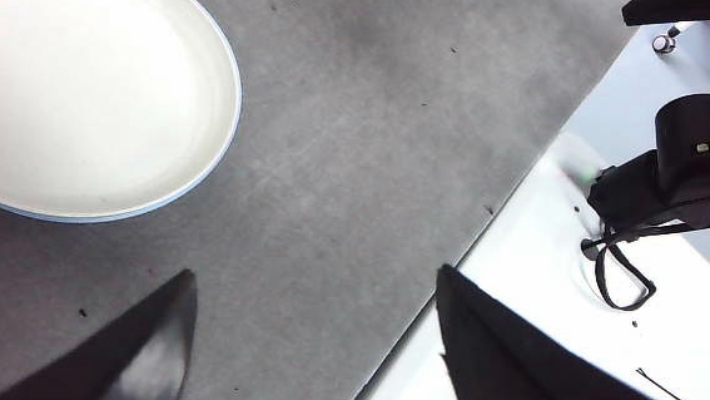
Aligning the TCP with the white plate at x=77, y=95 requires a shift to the left.
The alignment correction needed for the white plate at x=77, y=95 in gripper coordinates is 0.15 m to the left and 0.02 m down.
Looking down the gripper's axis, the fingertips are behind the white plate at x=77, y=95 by 0.23 m.
